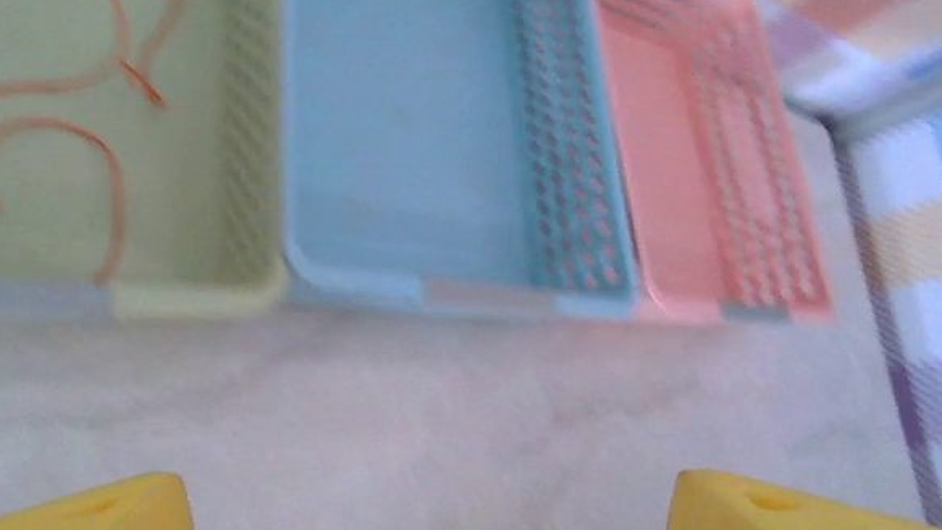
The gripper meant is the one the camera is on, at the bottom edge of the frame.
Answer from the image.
approach-axis distance from the fingertips to the blue basket located at (456, 189) = 32.6 centimetres
the blue basket located at (456, 189) sideways correction = 2.1 centimetres right
